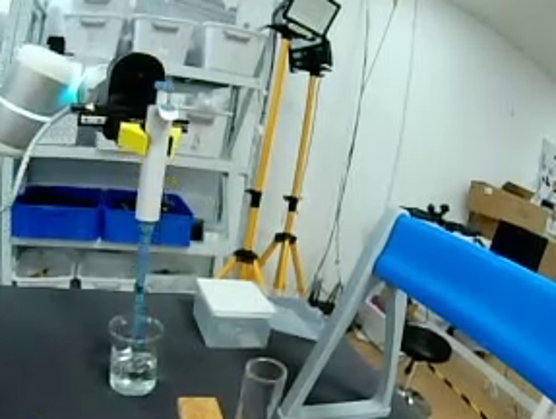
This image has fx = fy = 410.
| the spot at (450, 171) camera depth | 10.3 feet. |
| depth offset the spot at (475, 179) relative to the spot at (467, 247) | 9.7 feet. |
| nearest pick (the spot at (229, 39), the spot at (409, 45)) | The spot at (229, 39). |
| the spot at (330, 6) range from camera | 5.7 feet. |
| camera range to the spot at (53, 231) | 5.3 feet. |
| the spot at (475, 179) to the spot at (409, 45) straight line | 4.1 feet. |
